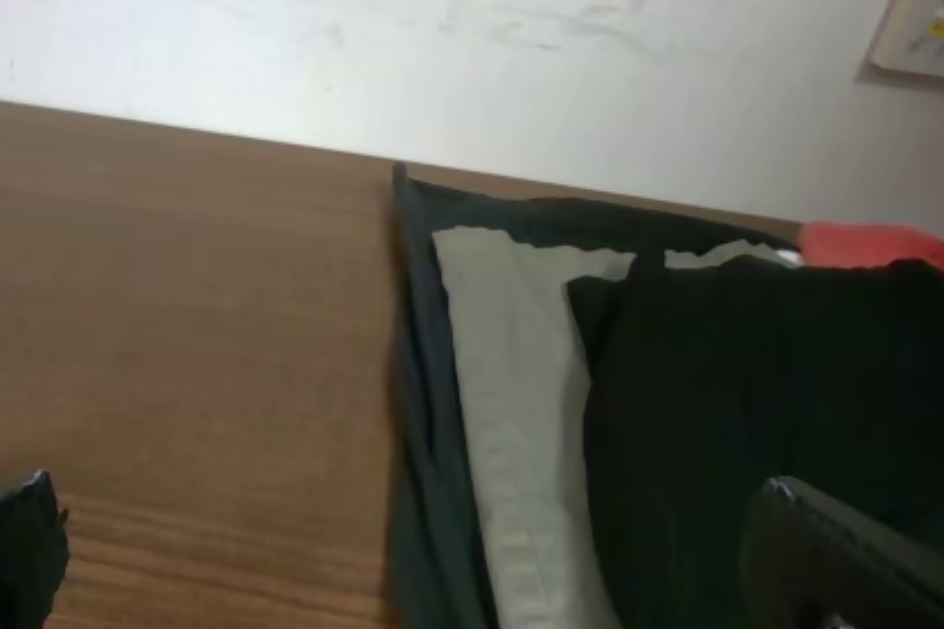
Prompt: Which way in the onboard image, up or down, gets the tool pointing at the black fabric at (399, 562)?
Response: In the picture, down.

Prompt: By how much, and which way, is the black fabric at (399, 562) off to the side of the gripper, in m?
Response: Around 0.002 m left.

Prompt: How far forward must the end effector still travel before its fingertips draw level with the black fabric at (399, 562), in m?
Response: Approx. 0.132 m.

